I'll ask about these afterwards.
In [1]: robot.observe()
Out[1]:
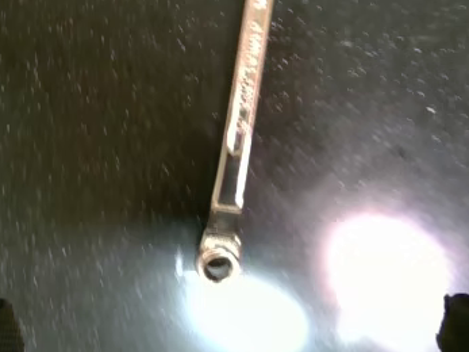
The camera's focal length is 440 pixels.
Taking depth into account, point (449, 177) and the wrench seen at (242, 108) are 9.9 cm apart.
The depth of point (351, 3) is 19.5 cm.
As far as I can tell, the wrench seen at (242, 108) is 19.2 cm from the camera.
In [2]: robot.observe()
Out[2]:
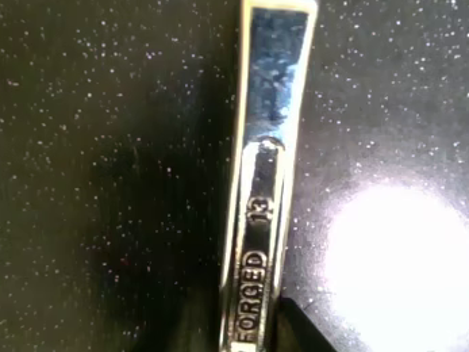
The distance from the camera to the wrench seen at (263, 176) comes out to 8.6 cm.
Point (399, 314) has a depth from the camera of 10.0 cm.
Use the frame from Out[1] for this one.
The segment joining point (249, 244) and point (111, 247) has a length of 6.2 cm.
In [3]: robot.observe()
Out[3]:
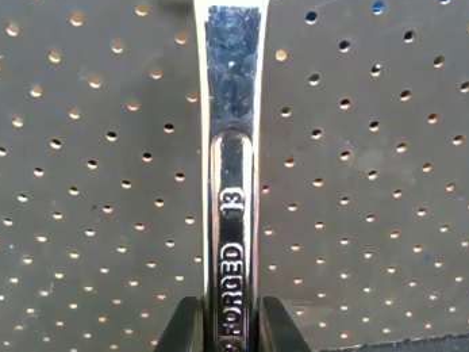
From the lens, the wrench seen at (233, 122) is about 7.6 cm away.
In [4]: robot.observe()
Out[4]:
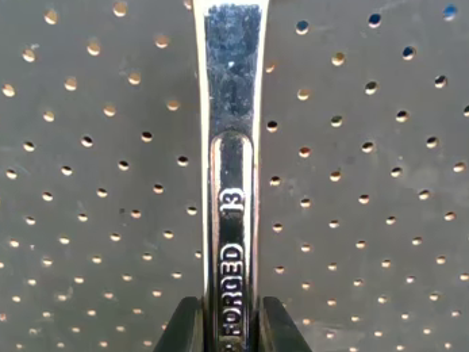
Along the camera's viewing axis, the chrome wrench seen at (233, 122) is 7.6 cm out.
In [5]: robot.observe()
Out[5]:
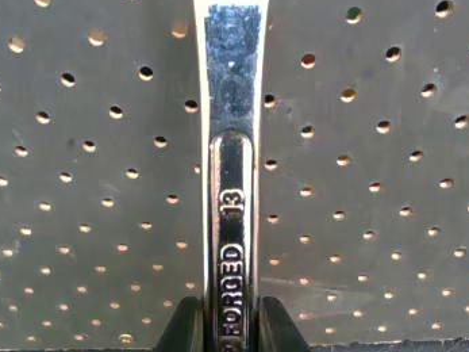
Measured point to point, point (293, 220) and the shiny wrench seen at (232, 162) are 10.5 cm apart.
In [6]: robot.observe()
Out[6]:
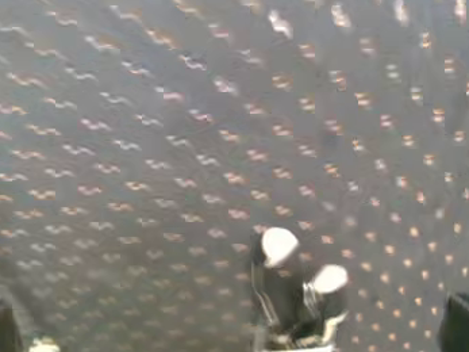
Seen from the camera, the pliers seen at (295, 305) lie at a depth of 29.2 cm.
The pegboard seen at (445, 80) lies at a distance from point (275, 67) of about 8.2 cm.
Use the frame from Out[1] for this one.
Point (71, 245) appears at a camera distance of 19.6 cm.
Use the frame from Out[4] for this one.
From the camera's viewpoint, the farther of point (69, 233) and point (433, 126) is point (69, 233).
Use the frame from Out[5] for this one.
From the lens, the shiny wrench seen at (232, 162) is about 7.7 cm away.
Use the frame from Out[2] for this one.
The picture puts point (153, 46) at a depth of 8.8 cm.
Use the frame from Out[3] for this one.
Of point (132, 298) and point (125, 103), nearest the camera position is point (125, 103).
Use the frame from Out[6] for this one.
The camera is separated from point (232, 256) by 27.1 cm.
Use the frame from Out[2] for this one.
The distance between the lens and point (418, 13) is 9.1 cm.
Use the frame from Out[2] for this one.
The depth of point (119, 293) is 9.5 cm.
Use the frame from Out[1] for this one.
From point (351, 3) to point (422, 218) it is 10.2 cm.
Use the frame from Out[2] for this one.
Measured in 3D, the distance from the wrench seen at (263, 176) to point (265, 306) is 2.7 cm.
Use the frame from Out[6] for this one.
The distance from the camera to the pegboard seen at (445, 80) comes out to 20.8 cm.
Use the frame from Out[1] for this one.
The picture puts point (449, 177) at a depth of 20.1 cm.
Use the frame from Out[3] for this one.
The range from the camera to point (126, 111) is 18.7 cm.
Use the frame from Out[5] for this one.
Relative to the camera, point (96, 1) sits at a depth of 12.5 cm.
